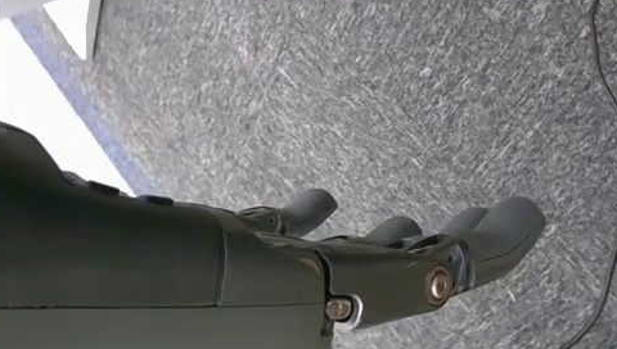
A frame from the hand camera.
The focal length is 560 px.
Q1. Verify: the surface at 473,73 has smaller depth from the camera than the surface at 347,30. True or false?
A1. true

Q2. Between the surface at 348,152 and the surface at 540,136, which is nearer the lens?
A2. the surface at 540,136

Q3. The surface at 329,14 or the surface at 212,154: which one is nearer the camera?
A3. the surface at 329,14

